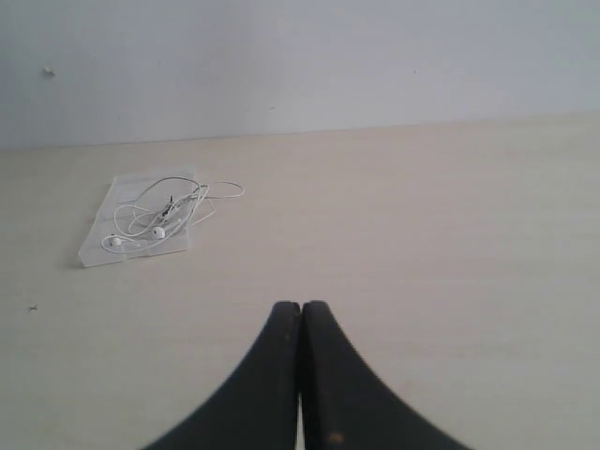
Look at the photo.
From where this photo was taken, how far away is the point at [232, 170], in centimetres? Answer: Roughly 62 cm from the viewpoint.
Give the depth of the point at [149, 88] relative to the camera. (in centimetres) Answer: About 69 cm from the camera.
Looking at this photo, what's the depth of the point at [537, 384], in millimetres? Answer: 313 mm, roughly.
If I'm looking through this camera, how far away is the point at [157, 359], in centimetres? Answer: Its depth is about 36 cm.
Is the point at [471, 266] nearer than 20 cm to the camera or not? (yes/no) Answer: no
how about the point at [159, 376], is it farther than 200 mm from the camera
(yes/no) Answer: yes
